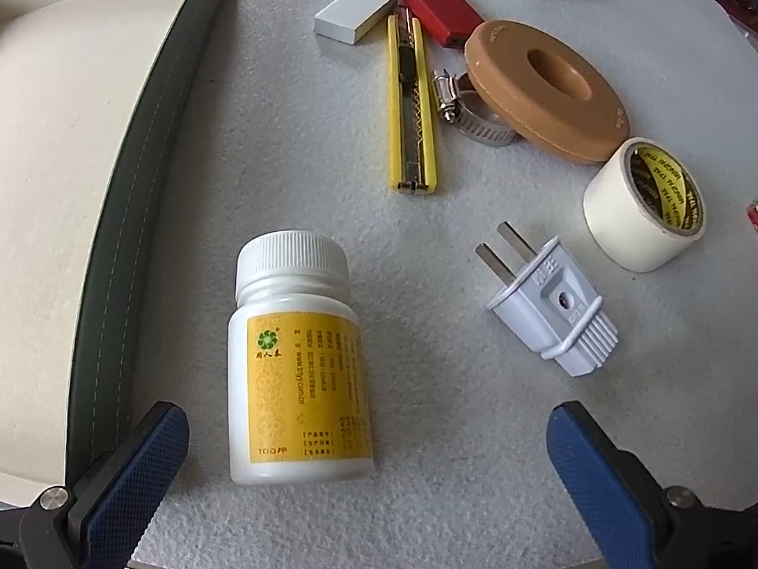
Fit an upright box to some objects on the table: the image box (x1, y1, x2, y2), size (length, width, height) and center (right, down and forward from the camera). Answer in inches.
white electrical plug: [476, 222, 618, 377]; [2.1, 1.2, 0.7]; [2.1, 0.3, 5.2] in

